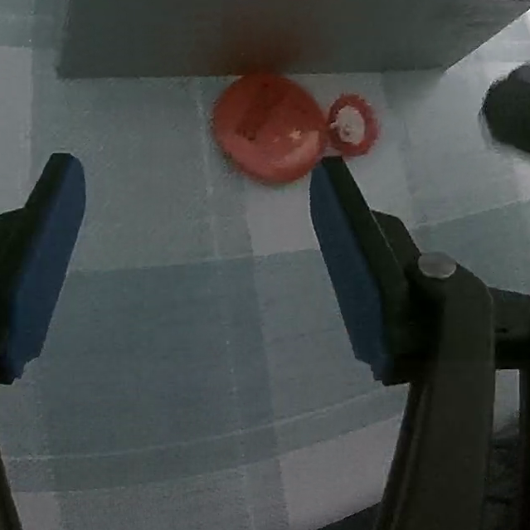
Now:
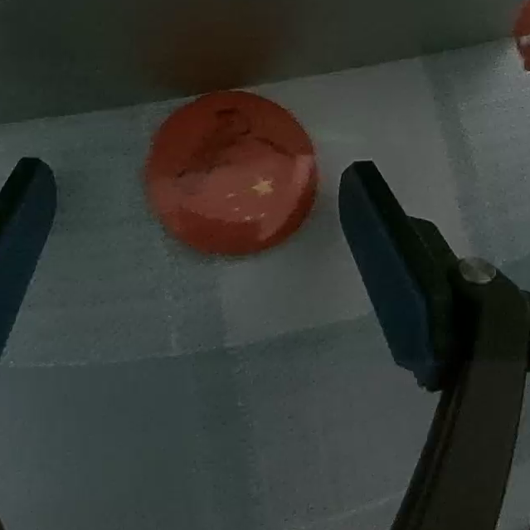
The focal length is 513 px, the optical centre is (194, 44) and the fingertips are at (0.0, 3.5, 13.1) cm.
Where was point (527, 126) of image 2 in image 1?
[451, 130]
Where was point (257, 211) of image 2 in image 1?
[282, 156]
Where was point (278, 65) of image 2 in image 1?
[294, 63]
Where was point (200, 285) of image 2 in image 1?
[238, 208]
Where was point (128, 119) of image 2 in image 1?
[181, 85]
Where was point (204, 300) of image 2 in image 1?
[241, 219]
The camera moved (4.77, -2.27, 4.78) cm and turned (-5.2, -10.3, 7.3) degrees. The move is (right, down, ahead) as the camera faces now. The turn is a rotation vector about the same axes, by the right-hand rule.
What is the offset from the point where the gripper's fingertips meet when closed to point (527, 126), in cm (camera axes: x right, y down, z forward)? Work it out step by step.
Same point in image 1: (451, 130)
Lens distortion: too large to triangulate
Depth ≈ 13.9 cm
Right of the camera ≈ 10.8 cm
Down from the camera ≈ 2.7 cm
Offset = (right, down, depth) - fingertips = (10.8, 2.7, 13.9) - (0.0, 3.5, 13.1) = (10.8, -0.8, 0.8) cm
Between the fingers? no
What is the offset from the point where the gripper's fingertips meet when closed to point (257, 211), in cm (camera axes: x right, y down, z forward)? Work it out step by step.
Same point in image 1: (282, 156)
Lens distortion: small
With the camera's turn undone = (282, 156) rotated by (5.2, 10.3, -7.3) degrees = (390, 94)
Parallax in x = 390 - 257 = 133 px
Pixels from centre = 390 - 194 = 196 px
Depth = (focal length · move right - pixels from centre · move ahead) / parallax = (513 · 4.77 - 196 · 4.78) / 133 = (2447.01 - 936.88) / 133 = 1510.13 / 133 = 11.4 cm
Right of the camera ≈ 1.5 cm
Down from the camera ≈ 3.9 cm
Offset = (right, down, depth) - fingertips = (1.5, 3.9, 11.4) - (0.0, 3.5, 13.1) = (1.5, 0.4, -1.7) cm
Between the fingers? yes
